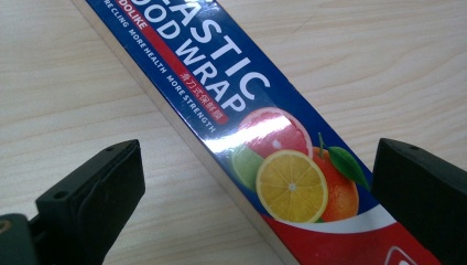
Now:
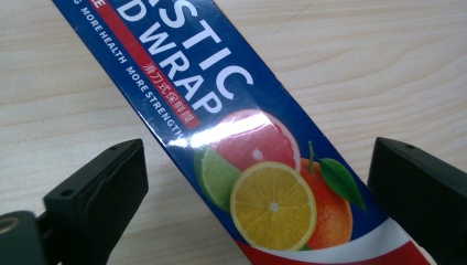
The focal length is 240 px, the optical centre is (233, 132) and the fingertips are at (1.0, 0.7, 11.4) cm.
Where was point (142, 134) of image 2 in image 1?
[170, 134]
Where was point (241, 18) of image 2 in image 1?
[251, 31]
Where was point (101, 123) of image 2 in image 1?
[134, 126]
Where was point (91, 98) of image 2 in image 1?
[125, 105]
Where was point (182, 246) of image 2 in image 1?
[208, 233]
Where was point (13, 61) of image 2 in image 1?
[59, 76]
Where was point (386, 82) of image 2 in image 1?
[385, 83]
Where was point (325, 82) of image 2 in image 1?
[330, 85]
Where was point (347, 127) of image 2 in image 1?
[351, 125]
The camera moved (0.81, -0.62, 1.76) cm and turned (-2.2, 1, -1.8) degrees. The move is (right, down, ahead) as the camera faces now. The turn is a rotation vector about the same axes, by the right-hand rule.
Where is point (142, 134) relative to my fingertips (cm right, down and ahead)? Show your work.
In image 1: (170, 134)
Lens distortion: small
Corrected for the turn = (170, 134) rotated by (2.2, -1, 1.8) degrees = (166, 123)
Parallax in x = 166 - 142 = 24 px
Pixels from centre = 166 - 233 = -67 px
Depth = (focal length · move right - pixels from centre · move ahead) / parallax = (240 · 0.81 - (-67) · 1.76) / 24 = (194.4 - (-117.92)) / 24 = 312.32 / 24 = 13.0 cm
Right of the camera = (x - centre x) · depth / focal length = (142 - 233) · 13.0 / 240 = -4.9 cm
Down from the camera = (y - centre y) · depth / focal length = (134 - 132) · 13.0 / 240 = 0.1 cm
From the fingertips = (right, down, depth) - fingertips = (-4.9, 0.1, 13.0) - (1.0, 0.7, 11.4) = (-5.9, -0.6, 1.6) cm
Between the fingers? no
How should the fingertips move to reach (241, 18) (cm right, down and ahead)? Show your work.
In image 1: (251, 31)
Lens distortion: small
Corrected for the turn = (251, 31) rotated by (2.2, -1, 1.8) degrees = (250, 21)
Parallax in x = 250 - 241 = 9 px, too small to triangulate
Depth by eye ≈ 15.7 cm
Right of the camera = (x - centre x) · depth / focal length = (241 - 233) · 15.7 / 240 = 0.5 cm
Down from the camera = (y - centre y) · depth / focal length = (18 - 132) · 15.7 / 240 = -7.5 cm
From the fingertips = (right, down, depth) - fingertips = (0.5, -7.5, 15.7) - (1.0, 0.7, 11.4) = (-0.5, -8.2, 4.3) cm
Between the fingers? no
